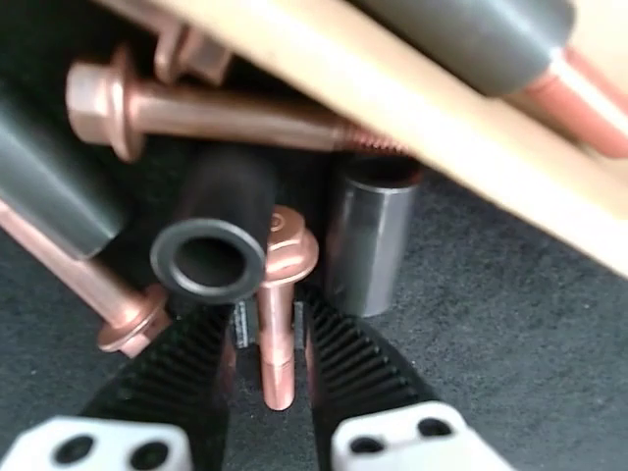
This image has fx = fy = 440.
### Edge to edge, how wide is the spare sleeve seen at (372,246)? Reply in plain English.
To fit around the spare sleeve seen at (372,246), the fingers should spread 0.7 inches.

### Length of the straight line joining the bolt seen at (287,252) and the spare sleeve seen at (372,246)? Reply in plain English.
The distance from the bolt seen at (287,252) to the spare sleeve seen at (372,246) is 0.8 inches.

